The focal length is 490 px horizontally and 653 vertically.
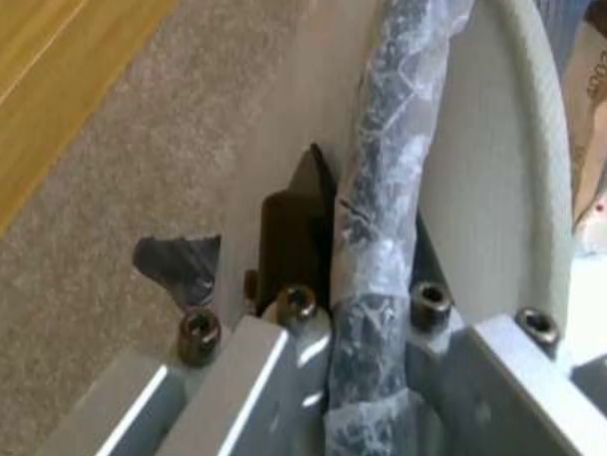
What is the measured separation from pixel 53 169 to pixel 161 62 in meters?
0.119

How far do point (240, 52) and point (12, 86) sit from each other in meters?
0.207

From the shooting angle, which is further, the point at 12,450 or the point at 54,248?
the point at 54,248

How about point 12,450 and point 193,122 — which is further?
point 193,122

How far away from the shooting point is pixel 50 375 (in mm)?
346

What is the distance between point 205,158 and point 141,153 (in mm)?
54

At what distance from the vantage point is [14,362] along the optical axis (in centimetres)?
34.3

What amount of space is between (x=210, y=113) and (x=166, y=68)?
0.176ft

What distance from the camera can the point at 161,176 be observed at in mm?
407

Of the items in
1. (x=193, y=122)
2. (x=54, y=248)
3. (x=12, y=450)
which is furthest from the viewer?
(x=193, y=122)

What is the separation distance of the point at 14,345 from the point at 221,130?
0.673 ft

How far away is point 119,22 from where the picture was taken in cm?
39.4

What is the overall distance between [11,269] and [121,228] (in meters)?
0.083

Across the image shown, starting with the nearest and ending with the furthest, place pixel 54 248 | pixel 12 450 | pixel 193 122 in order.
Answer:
pixel 12 450, pixel 54 248, pixel 193 122

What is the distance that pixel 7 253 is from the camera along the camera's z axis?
0.364 meters

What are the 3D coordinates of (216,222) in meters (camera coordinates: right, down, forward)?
(-0.073, -0.003, 0.405)

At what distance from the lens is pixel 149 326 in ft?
1.213

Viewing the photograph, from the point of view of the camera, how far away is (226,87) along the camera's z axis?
0.446 m

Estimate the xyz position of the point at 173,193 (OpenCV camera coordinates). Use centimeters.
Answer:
(-10.9, -2.2, 40.4)

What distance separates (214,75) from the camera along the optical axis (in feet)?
1.467

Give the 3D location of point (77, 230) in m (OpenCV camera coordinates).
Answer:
(-0.179, 0.001, 0.380)

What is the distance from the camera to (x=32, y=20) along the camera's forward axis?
0.329 m
